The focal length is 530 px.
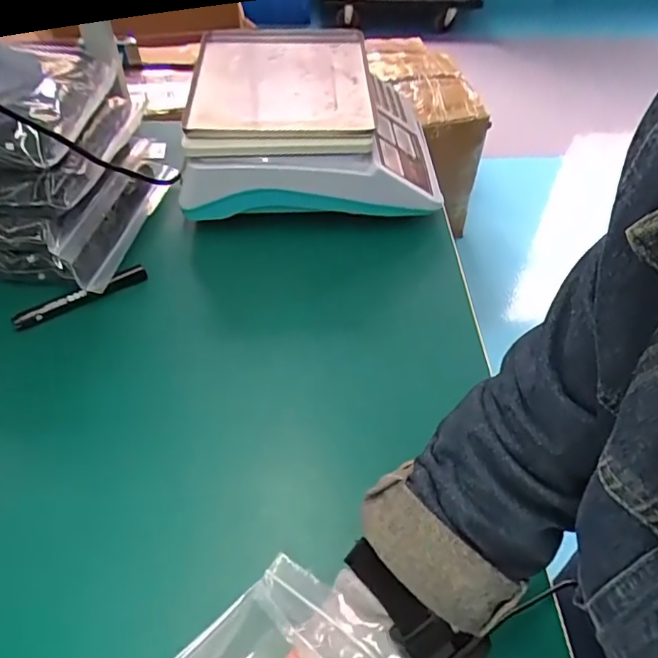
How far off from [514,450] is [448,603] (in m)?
0.099

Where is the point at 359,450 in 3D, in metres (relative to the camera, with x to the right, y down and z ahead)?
(0.041, 0.164, 0.720)

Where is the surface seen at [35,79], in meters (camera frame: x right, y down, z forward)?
(-0.335, -0.284, 0.606)

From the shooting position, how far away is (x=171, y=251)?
639 millimetres

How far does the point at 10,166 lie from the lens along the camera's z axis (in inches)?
20.79

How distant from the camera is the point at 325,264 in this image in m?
0.635

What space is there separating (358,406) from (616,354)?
19.24 inches

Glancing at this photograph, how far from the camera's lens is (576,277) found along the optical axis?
0.291 meters

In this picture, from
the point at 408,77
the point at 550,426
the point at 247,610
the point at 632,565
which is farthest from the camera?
the point at 408,77

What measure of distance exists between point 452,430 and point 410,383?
0.373m

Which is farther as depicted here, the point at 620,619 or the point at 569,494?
the point at 569,494

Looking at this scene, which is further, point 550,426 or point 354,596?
point 354,596

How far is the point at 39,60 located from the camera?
630 millimetres

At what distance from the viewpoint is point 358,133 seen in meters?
0.590

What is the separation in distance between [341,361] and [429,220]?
0.678ft

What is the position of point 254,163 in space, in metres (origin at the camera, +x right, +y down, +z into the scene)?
(-0.083, -0.186, 0.597)

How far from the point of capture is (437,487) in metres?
0.340

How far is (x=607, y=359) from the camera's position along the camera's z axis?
238 mm

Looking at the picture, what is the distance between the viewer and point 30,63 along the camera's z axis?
0.608 meters

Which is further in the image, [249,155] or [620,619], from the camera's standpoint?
[249,155]

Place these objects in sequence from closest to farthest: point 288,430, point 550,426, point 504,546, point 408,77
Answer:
point 550,426
point 504,546
point 288,430
point 408,77

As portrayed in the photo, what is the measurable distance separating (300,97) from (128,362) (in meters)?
0.358

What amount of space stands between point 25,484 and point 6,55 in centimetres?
46.5
